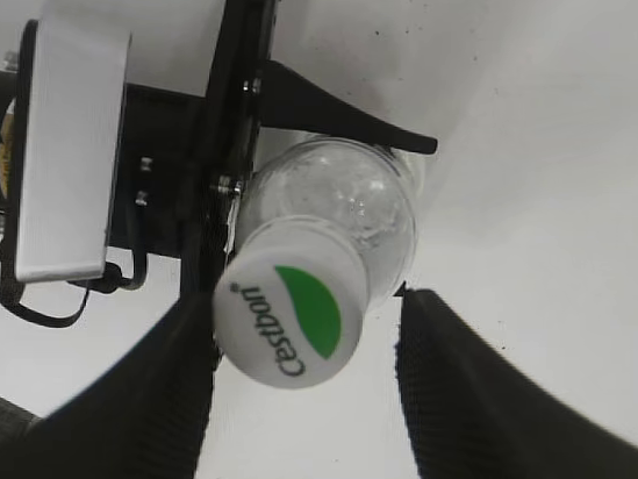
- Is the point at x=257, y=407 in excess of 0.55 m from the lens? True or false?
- False.
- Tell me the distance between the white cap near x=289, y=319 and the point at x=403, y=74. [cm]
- Around 18.8 cm, point to point.
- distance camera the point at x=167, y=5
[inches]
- Looks like 11.0 in.
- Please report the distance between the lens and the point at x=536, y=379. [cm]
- Around 29.9 cm.
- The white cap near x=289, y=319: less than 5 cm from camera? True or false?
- False.
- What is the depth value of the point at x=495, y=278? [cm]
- 28.9 cm from the camera.
